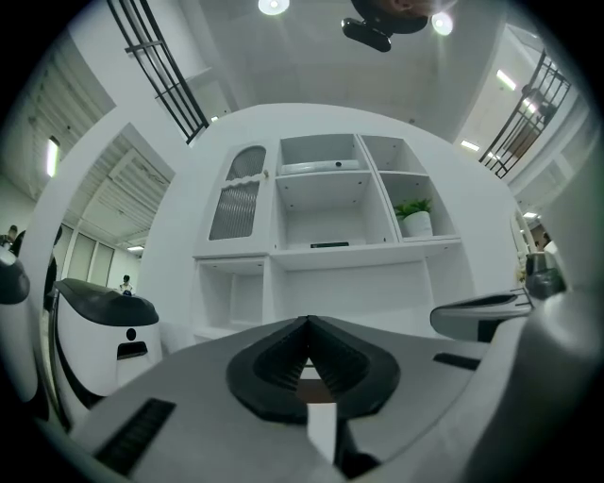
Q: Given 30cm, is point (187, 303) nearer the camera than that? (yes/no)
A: No.
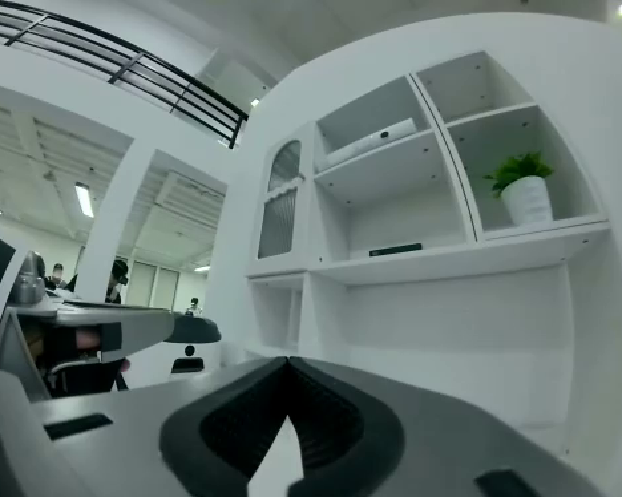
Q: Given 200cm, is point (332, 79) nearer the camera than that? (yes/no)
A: Yes.
